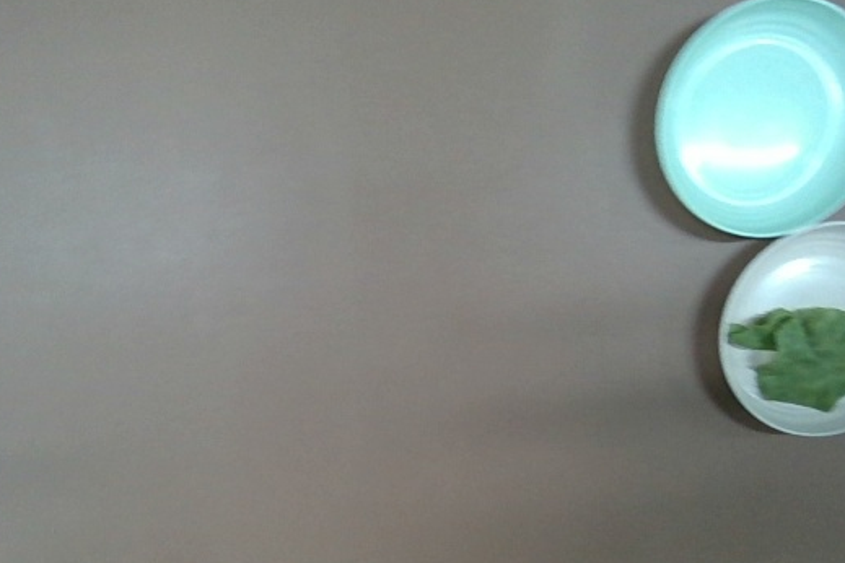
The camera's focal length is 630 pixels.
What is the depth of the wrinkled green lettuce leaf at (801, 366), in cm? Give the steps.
Physical span: about 9.1 cm
Edges: (801, 309), (801, 404)
Apparent span = 404 - 309 = 95 px
Distance from the camera = focal length * physical span / apparent span = 630 * 9.1 / 95 = 60.3 cm
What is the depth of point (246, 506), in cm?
62.3
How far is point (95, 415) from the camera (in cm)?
60.4
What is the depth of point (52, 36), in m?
0.54
